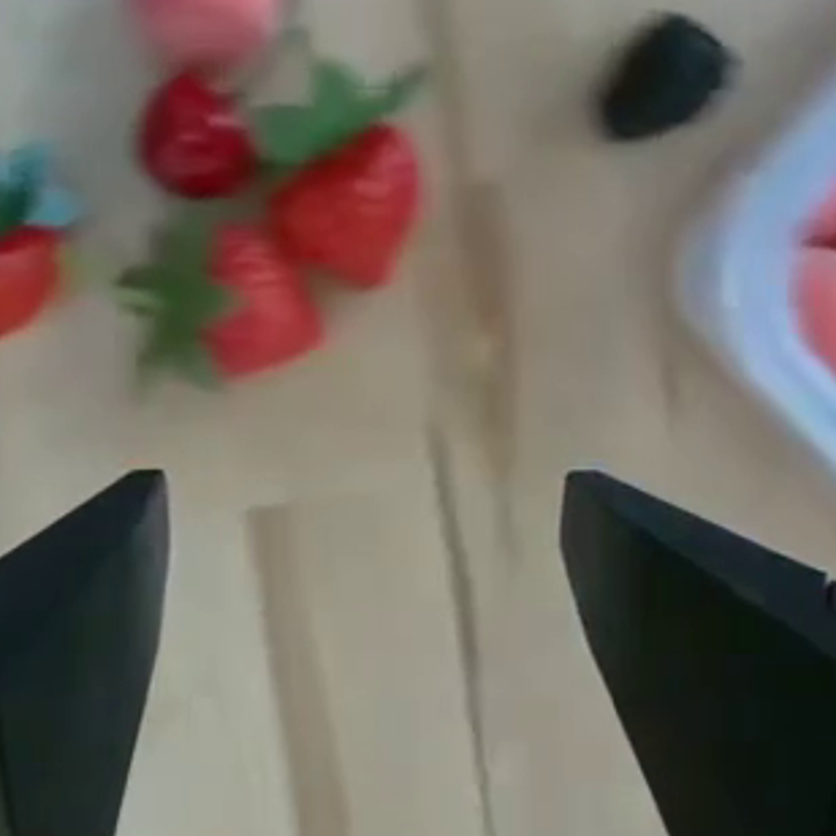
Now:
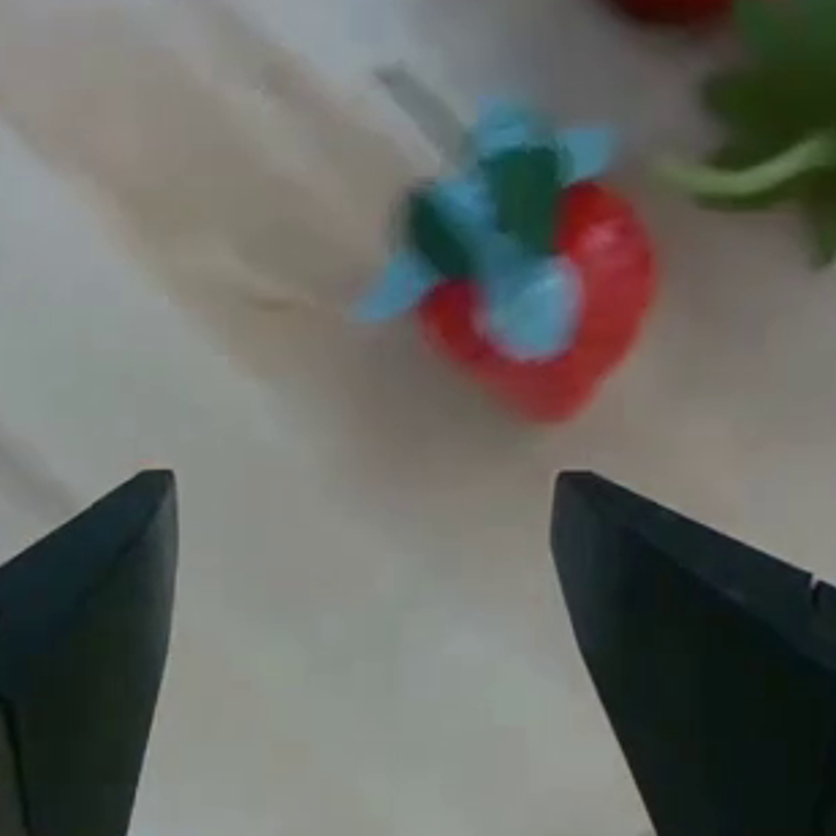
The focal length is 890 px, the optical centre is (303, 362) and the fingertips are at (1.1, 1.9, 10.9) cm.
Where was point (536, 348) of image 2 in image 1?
out of view
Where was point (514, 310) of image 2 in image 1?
out of view
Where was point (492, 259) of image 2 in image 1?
out of view
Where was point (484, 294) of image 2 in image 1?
out of view
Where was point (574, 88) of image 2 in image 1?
[91, 169]
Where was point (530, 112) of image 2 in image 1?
[50, 162]
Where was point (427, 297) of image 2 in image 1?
out of view
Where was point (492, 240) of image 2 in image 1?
out of view
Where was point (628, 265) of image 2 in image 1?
[20, 284]
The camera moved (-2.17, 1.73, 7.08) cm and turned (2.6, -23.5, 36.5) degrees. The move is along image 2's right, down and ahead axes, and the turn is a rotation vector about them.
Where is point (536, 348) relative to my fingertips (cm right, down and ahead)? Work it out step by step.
Match in image 1: out of view, so can't triangulate
Depth ~ 10.7 cm
Right of the camera = (x - centre x) * depth / focal length = (536 - 303) * 10.7 / 890 = 2.8 cm
Down from the camera = (y - centre y) * depth / focal length = (348 - 362) * 10.7 / 890 = -0.2 cm
From the fingertips = (right, down, depth) - fingertips = (2.8, -0.2, 10.7) - (1.1, 1.9, 10.9) = (1.7, -2.1, -0.2) cm
Between the fingers? no
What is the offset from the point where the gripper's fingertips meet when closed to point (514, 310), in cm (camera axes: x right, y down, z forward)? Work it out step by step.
Match in image 1: out of view, so can't triangulate
Depth ~ 10.4 cm
Right of the camera = (x - centre x) * depth / focal length = (514 - 303) * 10.4 / 890 = 2.5 cm
Down from the camera = (y - centre y) * depth / focal length = (310 - 362) * 10.4 / 890 = -0.6 cm
From the fingertips = (right, down, depth) - fingertips = (2.5, -0.6, 10.4) - (1.1, 1.9, 10.9) = (1.4, -2.5, -0.5) cm
Between the fingers? no
